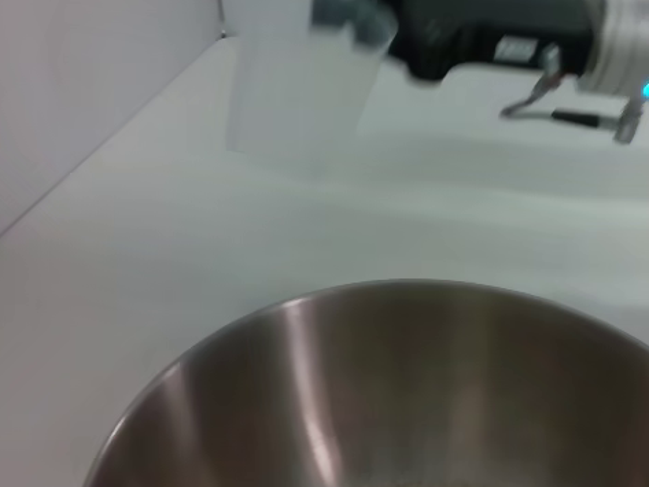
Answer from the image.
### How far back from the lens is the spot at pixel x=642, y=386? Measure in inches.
12.8 inches

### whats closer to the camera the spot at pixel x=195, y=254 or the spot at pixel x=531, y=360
the spot at pixel x=531, y=360

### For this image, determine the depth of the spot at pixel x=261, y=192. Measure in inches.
23.2 inches

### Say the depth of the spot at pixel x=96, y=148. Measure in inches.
25.7 inches

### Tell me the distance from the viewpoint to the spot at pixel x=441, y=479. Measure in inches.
14.6 inches

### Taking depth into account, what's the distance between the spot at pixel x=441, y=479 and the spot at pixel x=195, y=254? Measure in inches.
9.1 inches

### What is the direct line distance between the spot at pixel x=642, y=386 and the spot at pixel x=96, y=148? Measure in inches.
18.2 inches

